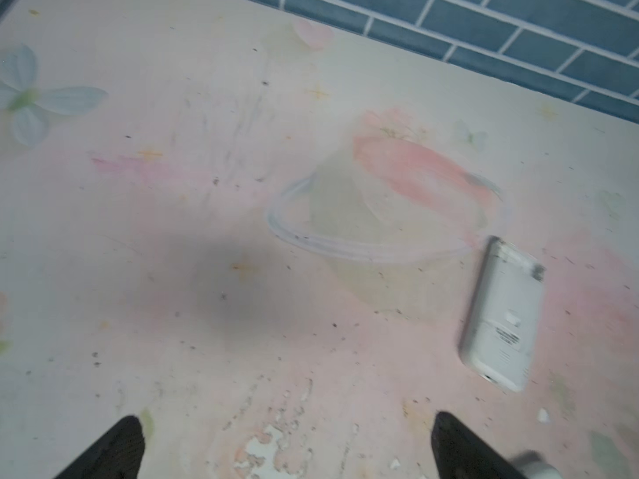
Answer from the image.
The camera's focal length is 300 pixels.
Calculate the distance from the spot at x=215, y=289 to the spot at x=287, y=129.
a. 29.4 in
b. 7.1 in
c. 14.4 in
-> b
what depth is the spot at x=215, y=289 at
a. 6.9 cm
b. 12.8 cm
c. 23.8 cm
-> c
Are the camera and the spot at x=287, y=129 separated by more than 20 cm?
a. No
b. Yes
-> b
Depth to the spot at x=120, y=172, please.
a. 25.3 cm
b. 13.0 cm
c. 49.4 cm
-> a
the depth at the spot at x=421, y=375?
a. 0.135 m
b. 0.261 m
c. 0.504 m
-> b
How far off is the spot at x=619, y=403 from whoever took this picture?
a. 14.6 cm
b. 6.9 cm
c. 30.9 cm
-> c
